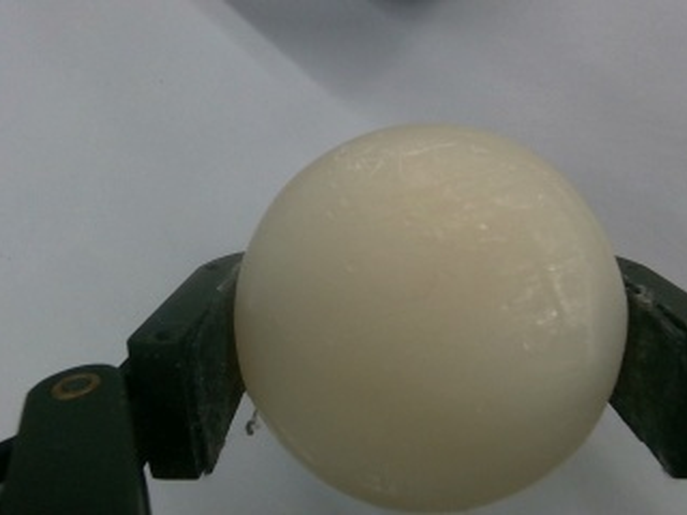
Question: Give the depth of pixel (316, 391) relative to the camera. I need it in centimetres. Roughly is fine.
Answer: approx. 8 cm

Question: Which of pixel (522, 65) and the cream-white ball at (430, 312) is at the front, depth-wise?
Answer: the cream-white ball at (430, 312)

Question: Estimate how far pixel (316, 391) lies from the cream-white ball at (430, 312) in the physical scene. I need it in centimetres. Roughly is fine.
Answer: approx. 2 cm

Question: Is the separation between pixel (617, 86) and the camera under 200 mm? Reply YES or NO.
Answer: YES

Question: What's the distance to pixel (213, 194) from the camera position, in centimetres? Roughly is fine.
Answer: approx. 16 cm

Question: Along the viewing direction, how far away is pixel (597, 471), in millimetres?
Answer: approx. 126 mm

